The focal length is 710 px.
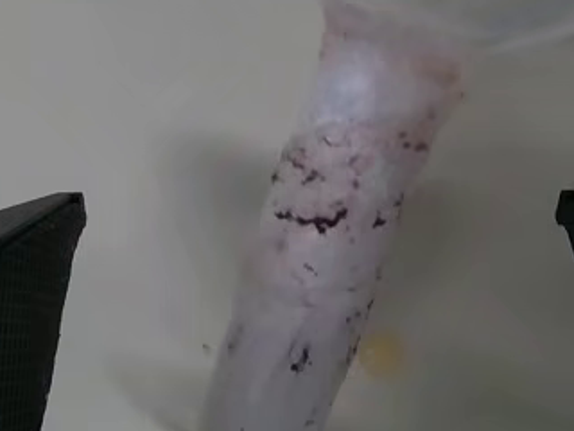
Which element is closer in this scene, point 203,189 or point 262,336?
point 262,336

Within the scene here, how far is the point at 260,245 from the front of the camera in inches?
3.64

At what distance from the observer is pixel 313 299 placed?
0.294 feet

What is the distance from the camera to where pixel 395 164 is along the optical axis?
0.279ft

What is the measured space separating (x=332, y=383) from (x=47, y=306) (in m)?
0.039

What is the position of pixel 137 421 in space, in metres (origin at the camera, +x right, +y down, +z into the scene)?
(-0.030, 0.040, 0.141)

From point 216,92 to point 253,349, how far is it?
0.054m

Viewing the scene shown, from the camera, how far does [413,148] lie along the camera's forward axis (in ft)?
0.280

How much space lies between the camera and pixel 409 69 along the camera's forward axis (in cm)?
8.4

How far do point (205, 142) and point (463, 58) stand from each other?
55 mm

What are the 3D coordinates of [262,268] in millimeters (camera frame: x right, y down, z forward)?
(-3, 7, 92)

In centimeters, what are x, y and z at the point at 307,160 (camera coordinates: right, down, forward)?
(0.2, -0.7, 8.6)

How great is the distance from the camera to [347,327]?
0.093 meters

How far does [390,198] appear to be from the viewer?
8.7 centimetres

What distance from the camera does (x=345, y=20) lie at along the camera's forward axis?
85 mm

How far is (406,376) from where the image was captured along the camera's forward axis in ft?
0.404

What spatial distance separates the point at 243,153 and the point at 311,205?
46 mm

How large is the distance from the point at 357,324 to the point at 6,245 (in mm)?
45
